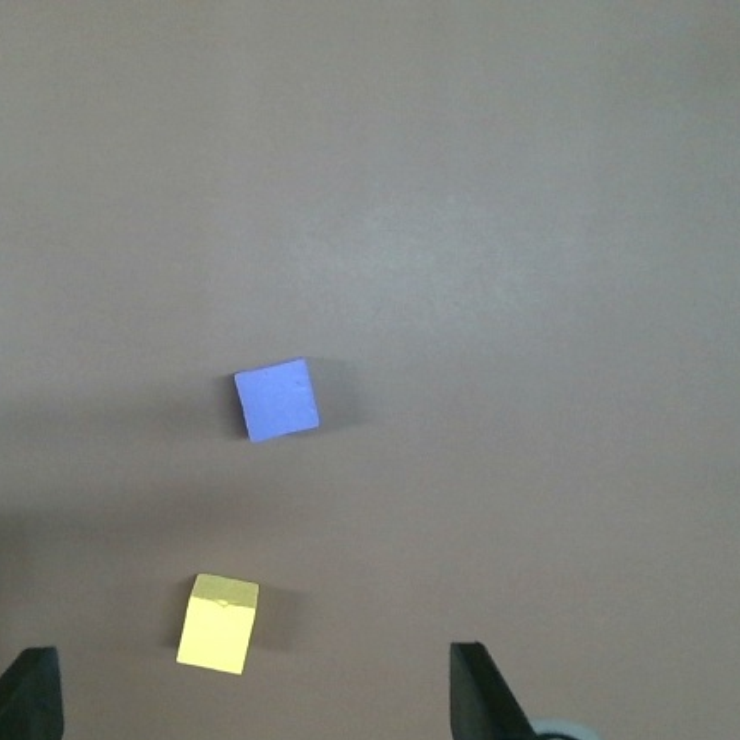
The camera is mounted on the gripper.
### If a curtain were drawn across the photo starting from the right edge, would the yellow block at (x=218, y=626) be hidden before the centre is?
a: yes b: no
b

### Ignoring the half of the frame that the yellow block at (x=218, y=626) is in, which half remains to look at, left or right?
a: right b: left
a

